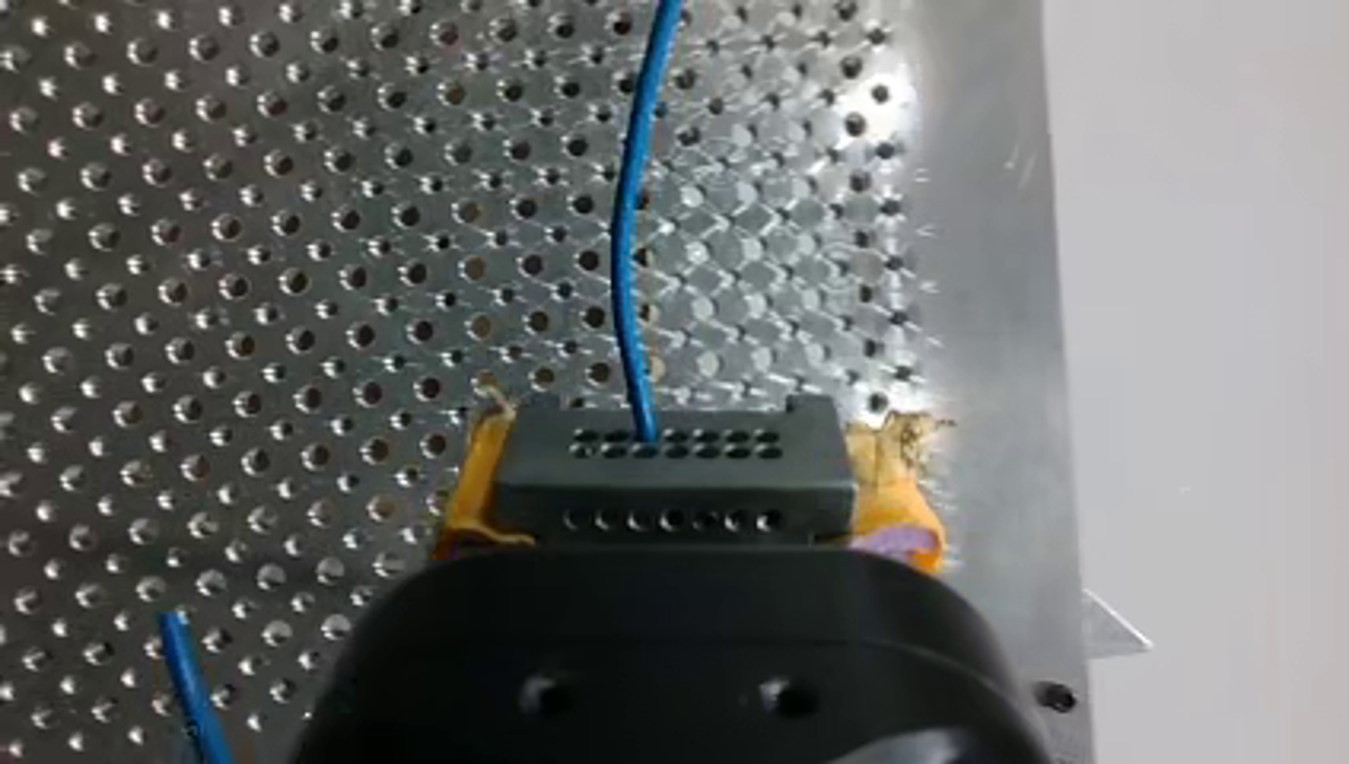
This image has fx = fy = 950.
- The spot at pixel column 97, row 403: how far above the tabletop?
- 0.0 in.
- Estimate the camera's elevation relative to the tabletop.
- 13.4 in.
